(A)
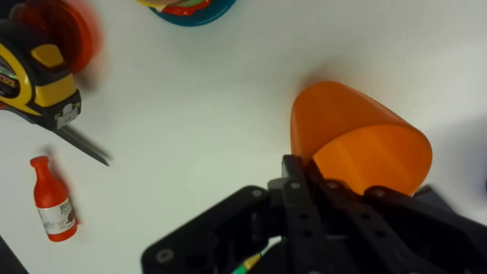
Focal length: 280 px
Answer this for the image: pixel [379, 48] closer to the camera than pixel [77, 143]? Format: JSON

{"result": true}

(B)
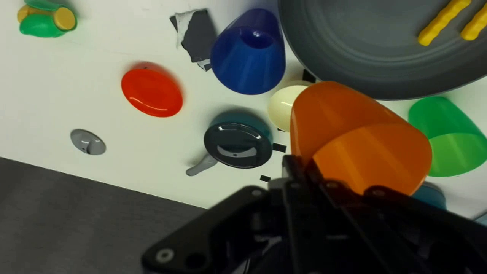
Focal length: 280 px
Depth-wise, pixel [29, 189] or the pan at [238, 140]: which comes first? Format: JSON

{"result": "pan at [238, 140]"}

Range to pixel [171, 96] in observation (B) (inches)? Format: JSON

{"result_in": 16.7}

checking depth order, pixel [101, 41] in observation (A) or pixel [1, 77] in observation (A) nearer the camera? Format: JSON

{"result": "pixel [1, 77] in observation (A)"}

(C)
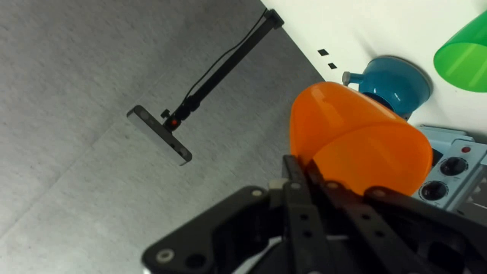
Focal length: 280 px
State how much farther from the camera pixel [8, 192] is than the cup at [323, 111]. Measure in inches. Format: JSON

{"result_in": 32.2}

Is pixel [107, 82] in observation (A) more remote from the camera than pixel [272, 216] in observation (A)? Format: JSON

{"result": true}

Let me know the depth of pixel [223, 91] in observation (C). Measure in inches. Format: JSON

{"result_in": 42.8}

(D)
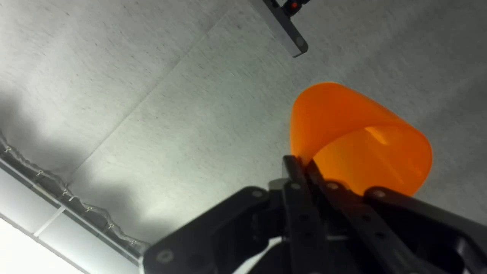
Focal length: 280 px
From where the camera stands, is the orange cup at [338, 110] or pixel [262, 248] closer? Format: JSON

{"result": "pixel [262, 248]"}

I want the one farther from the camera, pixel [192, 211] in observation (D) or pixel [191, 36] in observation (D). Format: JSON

{"result": "pixel [192, 211] in observation (D)"}

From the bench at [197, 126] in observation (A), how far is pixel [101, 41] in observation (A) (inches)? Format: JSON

{"result_in": 4.5}

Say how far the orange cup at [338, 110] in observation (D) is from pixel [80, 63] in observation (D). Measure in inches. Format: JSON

{"result_in": 51.0}

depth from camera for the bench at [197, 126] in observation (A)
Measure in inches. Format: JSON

{"result_in": 10.4}

